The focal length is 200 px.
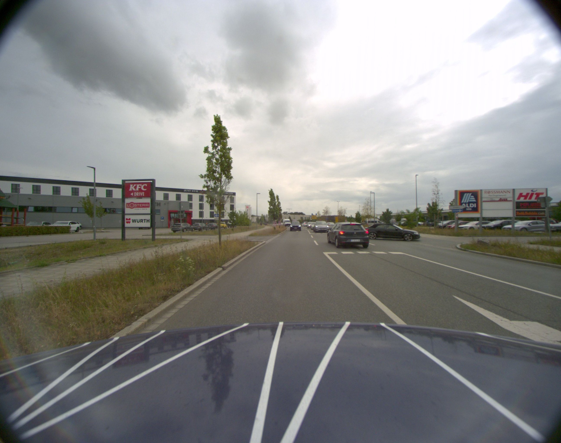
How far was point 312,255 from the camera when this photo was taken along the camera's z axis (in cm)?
936

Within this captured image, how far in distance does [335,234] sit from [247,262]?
5571 mm

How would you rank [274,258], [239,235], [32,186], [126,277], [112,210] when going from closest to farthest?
[126,277] < [274,258] < [239,235] < [112,210] < [32,186]

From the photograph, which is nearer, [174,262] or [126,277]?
[126,277]

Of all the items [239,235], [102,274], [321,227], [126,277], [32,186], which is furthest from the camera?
[32,186]

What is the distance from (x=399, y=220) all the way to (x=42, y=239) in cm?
5486

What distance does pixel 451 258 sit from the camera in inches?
342

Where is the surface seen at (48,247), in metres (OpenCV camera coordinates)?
(-15.12, 1.52, 12.78)

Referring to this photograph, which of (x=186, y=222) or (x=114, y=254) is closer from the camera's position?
(x=114, y=254)

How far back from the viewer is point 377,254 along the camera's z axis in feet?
31.7

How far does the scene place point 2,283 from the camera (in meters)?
5.19

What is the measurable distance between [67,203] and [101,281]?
51.9 m

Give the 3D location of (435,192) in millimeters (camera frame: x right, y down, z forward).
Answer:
(18849, -3848, 24151)

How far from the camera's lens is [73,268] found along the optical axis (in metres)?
6.80

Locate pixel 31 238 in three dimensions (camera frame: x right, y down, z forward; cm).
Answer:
(-2492, 148, 1964)

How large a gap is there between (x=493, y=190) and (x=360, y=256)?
2116cm

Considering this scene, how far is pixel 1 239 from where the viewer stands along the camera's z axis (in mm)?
19031

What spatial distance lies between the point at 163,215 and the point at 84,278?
158 feet

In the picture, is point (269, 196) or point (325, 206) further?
point (325, 206)

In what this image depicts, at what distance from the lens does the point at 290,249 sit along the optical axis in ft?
38.3

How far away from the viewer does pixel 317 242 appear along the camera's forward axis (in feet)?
49.2

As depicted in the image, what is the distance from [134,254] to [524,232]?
101ft

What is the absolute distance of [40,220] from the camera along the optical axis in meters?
38.0
